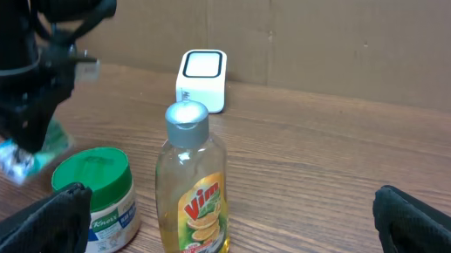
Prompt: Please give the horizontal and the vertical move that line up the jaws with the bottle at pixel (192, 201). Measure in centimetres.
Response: Move 3.7 cm to the left and 9.5 cm down.

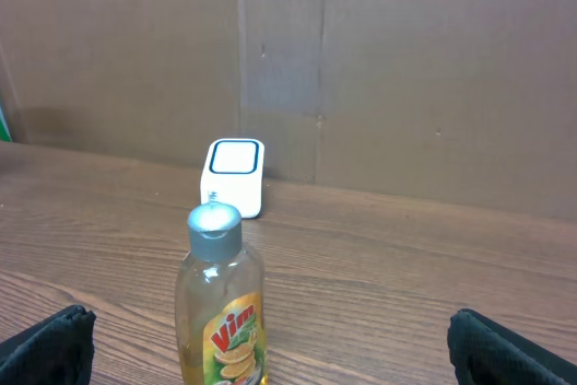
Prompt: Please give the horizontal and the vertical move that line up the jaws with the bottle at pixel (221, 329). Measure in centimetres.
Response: Move 3.7 cm to the left and 9.6 cm down.

